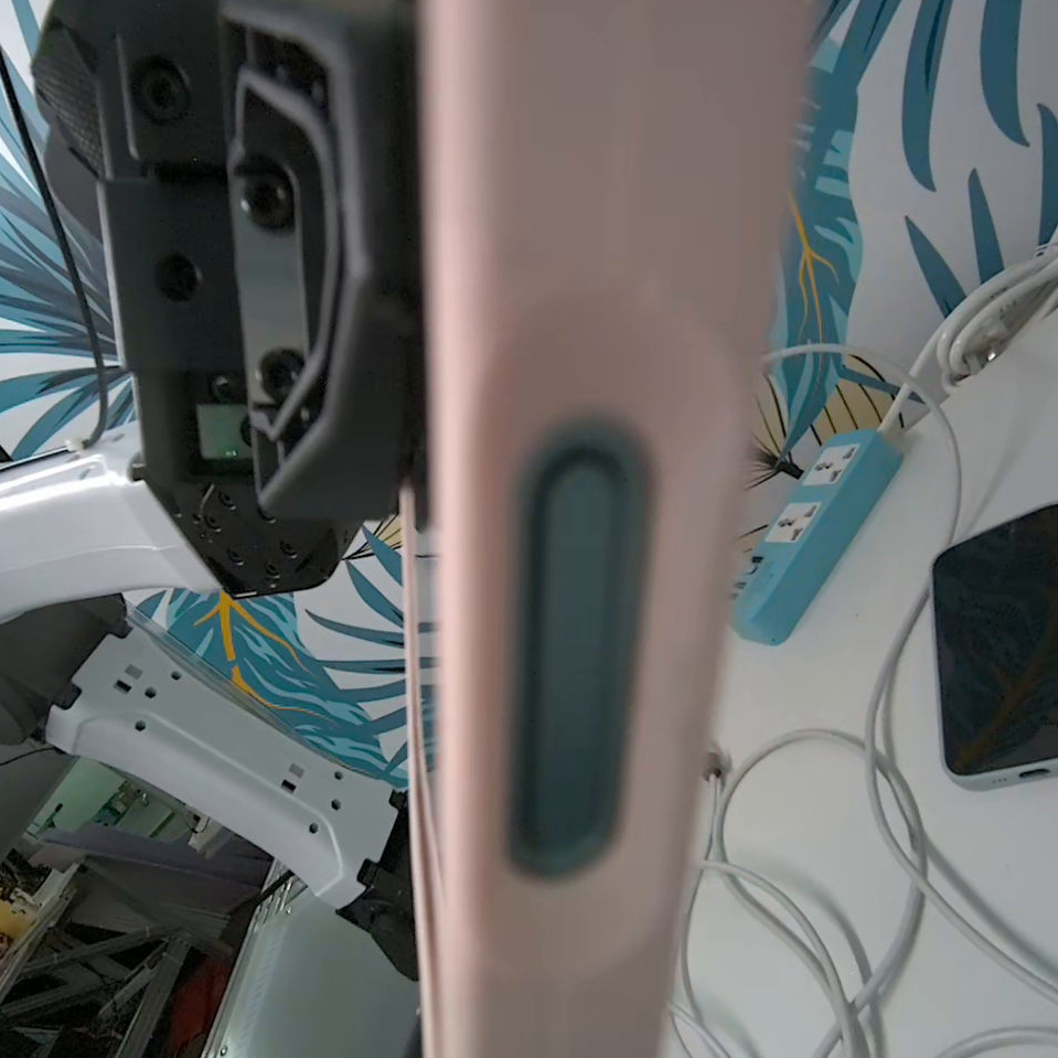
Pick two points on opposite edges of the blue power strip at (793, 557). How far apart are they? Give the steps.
Actual span ≈ 16.4 cm
Opposite edges: (742, 637), (876, 432)
Apparent span = sqrt((876 - 742)^2 + (637 - 432)^2) = 245 px
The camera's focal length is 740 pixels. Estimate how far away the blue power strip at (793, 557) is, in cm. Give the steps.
Depth = focal length * actual span / apparent span = 740 * 16.4 / 245 = 49.5 cm
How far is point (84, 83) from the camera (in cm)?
15.3
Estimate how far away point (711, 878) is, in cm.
44.2
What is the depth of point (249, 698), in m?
0.828
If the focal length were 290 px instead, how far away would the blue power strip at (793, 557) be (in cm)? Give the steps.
Depth = focal length * actual span / apparent span = 290 * 16.4 / 245 = 19.4 cm
